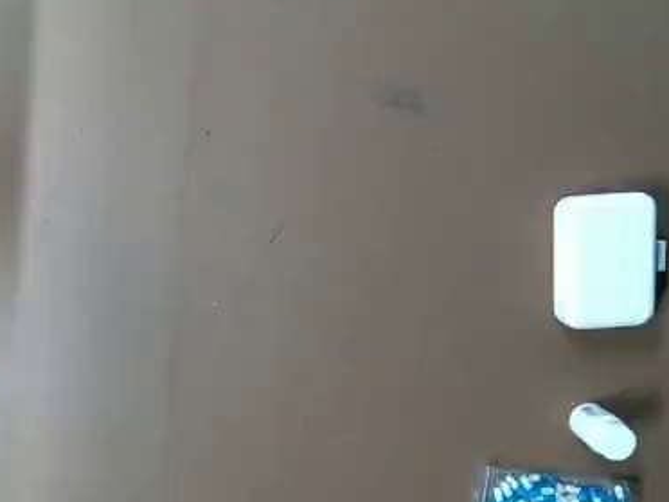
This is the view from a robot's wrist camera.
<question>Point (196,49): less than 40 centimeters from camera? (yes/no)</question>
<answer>no</answer>
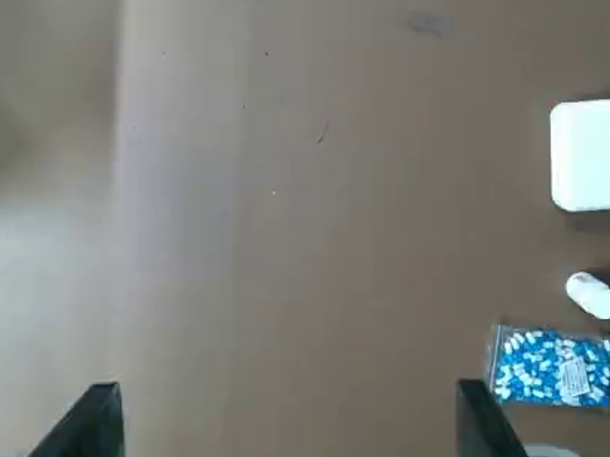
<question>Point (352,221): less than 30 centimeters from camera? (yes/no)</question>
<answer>no</answer>
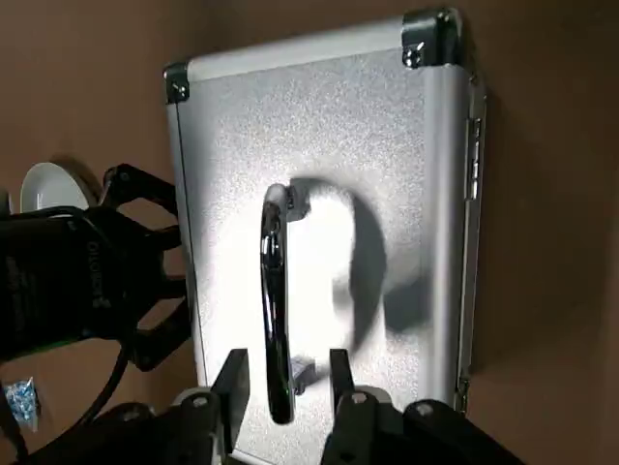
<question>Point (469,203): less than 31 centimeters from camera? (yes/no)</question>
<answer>yes</answer>
